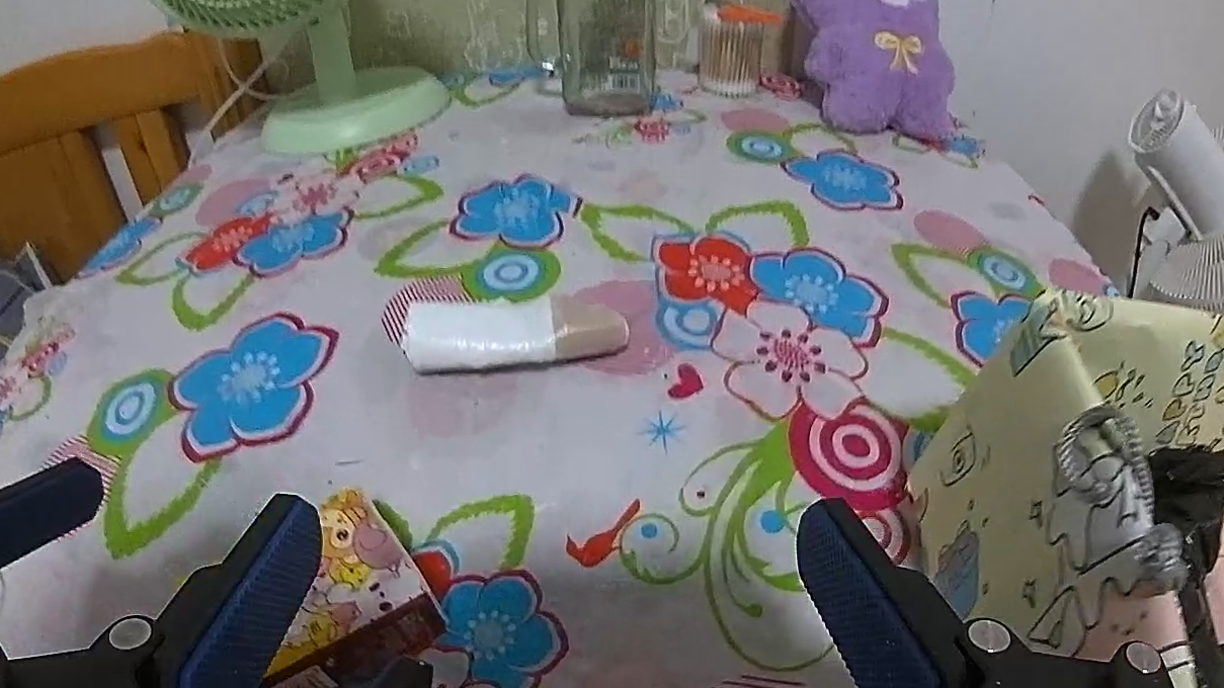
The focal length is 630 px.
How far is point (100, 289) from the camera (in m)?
0.335
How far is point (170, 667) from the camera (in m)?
0.061
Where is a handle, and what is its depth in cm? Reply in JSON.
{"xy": [534, 25], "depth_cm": 56.3}
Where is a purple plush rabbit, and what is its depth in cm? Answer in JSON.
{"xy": [872, 32], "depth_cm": 41.1}
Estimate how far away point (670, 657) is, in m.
0.163
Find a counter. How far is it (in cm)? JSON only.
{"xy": [563, 447], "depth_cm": 22.7}
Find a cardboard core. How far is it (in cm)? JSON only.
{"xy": [590, 326], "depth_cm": 25.2}
